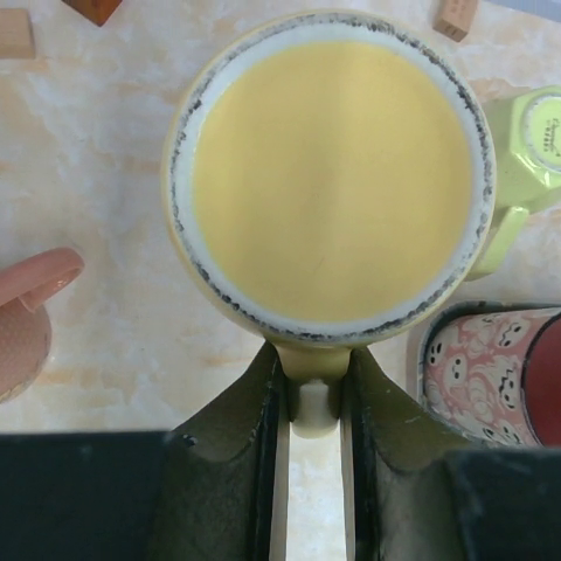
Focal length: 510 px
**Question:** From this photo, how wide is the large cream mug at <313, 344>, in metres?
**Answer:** 0.058m.

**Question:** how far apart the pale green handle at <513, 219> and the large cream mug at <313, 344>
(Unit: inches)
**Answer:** 10.1in.

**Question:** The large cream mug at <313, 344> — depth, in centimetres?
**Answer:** 9.2cm.

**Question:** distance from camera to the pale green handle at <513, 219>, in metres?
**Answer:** 0.313m.

